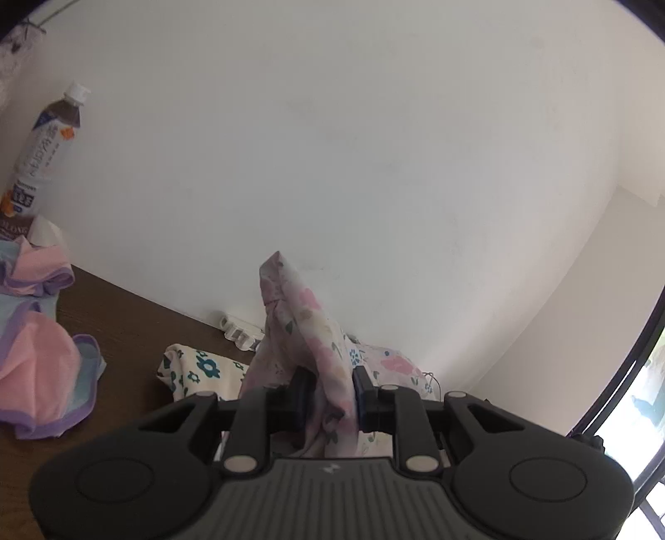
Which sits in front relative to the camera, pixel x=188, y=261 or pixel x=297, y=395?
Pixel x=297, y=395 is closer.
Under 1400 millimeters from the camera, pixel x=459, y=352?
yes
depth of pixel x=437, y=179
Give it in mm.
Looks like 530 millimeters.
